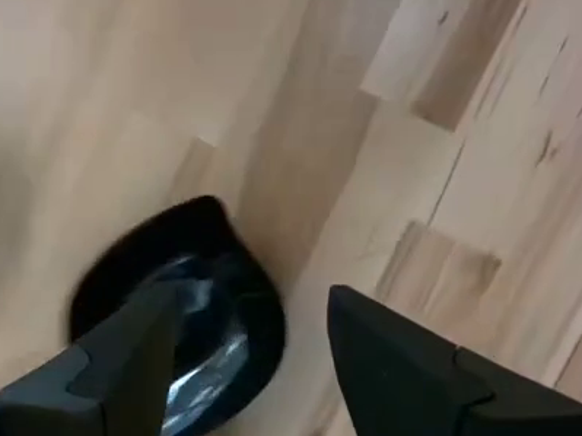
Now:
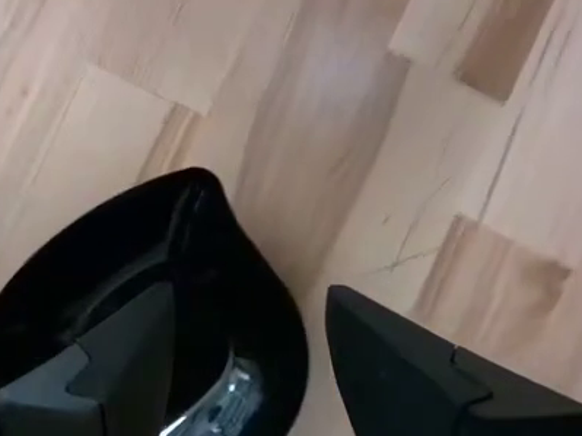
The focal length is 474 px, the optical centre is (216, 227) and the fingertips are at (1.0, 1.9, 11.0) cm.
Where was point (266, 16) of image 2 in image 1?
[263, 67]
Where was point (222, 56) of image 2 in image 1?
[230, 100]
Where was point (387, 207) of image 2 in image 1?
[356, 215]
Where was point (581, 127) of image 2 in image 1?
[516, 148]
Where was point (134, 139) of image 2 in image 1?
[165, 166]
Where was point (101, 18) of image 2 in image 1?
[139, 73]
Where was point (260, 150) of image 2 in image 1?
[259, 173]
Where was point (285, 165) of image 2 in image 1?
[277, 184]
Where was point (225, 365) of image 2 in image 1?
[229, 338]
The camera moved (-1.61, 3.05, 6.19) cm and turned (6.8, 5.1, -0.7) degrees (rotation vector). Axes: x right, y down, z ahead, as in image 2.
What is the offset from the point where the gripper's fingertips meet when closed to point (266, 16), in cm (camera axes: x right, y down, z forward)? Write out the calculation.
In image 1: (263, 67)
Lens distortion: small
Corrected for the turn = (263, 67) rotated by (-6.8, -5.1, 0.7) degrees = (221, 128)
Shift in y = 128 - 16 = 112 px
Pixels from centre = 128 - 227 = -99 px
Depth = (focal length * move down - pixels from centre * move ahead) / shift = (474 * 3.05 - (-99) * 6.19) / 112 = (1445.7 - (-612.81)) / 112 = 2058.51 / 112 = 18.4 cm
Right of the camera = (x - centre x) * depth / focal length = (266 - 216) * 18.4 / 474 = 1.9 cm
Down from the camera = (y - centre y) * depth / focal length = (16 - 227) * 18.4 / 474 = -8.2 cm
Offset = (right, down, depth) - fingertips = (1.9, -8.2, 18.4) - (1.0, 1.9, 11.0) = (0.9, -10.1, 7.4) cm
Is that point where the fingertips would close? no
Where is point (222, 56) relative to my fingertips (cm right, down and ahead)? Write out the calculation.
In image 1: (230, 100)
Lens distortion: small
Corrected for the turn = (230, 100) rotated by (-6.8, -5.1, 0.7) degrees = (189, 159)
Shift in y = 159 - 56 = 103 px
Pixels from centre = 159 - 227 = -68 px
Depth = (focal length * move down - pixels from centre * move ahead) / shift = (474 * 3.05 - (-68) * 6.19) / 103 = (1445.7 - (-420.92)) / 103 = 1866.62 / 103 = 18.1 cm
Right of the camera = (x - centre x) * depth / focal length = (222 - 216) * 18.1 / 474 = 0.2 cm
Down from the camera = (y - centre y) * depth / focal length = (56 - 227) * 18.1 / 474 = -6.5 cm
Offset = (right, down, depth) - fingertips = (0.2, -6.5, 18.1) - (1.0, 1.9, 11.0) = (-0.8, -8.4, 7.1) cm
Is that point where the fingertips would close? no
